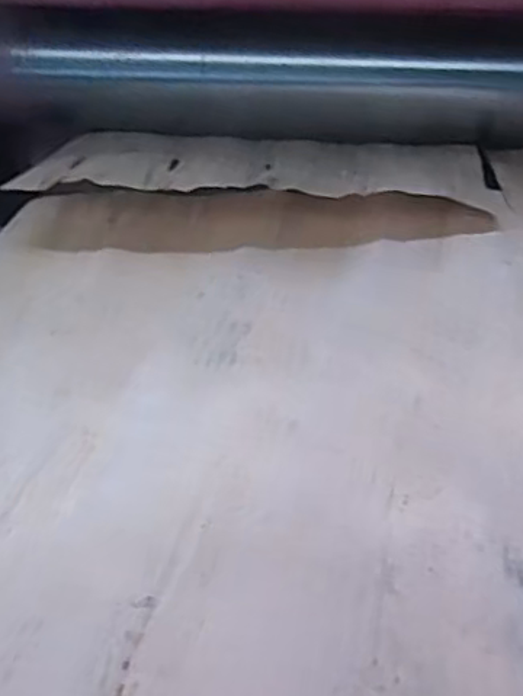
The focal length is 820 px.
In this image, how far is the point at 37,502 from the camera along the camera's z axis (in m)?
0.842

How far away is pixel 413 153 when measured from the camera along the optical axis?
4.435 ft

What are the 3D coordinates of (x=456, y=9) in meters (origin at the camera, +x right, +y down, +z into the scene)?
(0.301, -0.522, 1.218)

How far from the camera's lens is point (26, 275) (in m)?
1.186

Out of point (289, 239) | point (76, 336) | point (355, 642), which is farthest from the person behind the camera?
point (289, 239)

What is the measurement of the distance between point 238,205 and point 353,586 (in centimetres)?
76.5

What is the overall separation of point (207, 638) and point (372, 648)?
0.125 meters

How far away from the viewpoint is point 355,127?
4.534 feet

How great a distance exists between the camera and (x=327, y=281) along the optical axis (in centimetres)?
110.9

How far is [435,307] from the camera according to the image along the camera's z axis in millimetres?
1006

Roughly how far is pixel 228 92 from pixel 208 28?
0.118 metres

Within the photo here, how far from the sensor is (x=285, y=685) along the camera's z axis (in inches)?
22.07

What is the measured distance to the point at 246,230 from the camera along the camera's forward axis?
1.248 m

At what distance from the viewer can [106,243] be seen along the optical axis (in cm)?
125.4

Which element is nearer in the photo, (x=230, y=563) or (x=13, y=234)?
(x=230, y=563)

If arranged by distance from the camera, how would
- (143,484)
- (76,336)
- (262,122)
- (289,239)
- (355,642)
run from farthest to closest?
(262,122), (289,239), (76,336), (143,484), (355,642)

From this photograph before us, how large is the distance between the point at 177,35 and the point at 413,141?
443 mm

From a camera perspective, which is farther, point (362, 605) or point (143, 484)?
point (143, 484)

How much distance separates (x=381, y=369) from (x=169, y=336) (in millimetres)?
283

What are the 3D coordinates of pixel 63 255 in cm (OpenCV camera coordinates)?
(-29.5, -14.0, 122.9)

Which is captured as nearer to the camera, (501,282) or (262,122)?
(501,282)

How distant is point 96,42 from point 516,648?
3.923 ft

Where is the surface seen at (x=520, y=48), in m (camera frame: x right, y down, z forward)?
(0.396, -0.456, 1.207)
